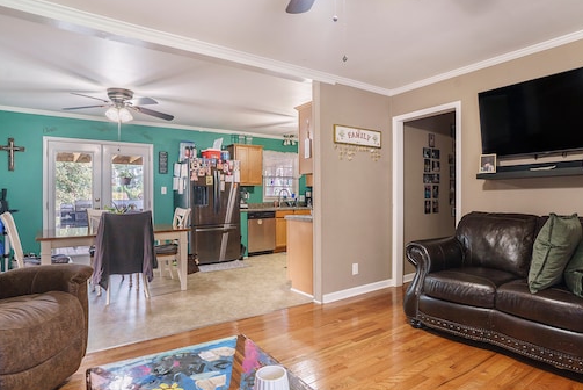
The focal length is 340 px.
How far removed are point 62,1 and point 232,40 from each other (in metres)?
1.17

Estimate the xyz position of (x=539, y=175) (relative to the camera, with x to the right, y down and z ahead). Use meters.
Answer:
(2.10, -0.16, 2.76)

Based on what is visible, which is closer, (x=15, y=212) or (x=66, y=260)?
(x=66, y=260)

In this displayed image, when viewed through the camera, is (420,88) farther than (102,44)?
Yes

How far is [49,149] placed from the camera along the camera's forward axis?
5.49 meters

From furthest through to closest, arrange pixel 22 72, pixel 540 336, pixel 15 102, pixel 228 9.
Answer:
pixel 15 102 → pixel 22 72 → pixel 228 9 → pixel 540 336

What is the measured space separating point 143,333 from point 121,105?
2.97 m

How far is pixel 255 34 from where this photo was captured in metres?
2.82

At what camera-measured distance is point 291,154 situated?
25.8 feet

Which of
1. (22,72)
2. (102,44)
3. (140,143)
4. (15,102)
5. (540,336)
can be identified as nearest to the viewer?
(540,336)

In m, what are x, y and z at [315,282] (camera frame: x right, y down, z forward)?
(0.27, 0.94, 3.60)

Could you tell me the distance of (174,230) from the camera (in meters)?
4.05

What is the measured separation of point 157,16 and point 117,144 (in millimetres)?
3953

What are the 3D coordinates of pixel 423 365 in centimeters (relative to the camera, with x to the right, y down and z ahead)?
(89, 114, 220)

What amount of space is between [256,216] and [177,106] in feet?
8.18

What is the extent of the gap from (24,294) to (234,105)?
3.54 m

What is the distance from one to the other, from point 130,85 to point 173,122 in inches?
81.5

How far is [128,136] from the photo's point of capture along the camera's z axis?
6074 mm

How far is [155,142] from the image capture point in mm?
6305

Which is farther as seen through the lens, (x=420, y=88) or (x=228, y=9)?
(x=420, y=88)

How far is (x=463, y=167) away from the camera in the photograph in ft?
11.5

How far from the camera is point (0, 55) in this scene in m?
3.38

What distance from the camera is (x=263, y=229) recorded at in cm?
674
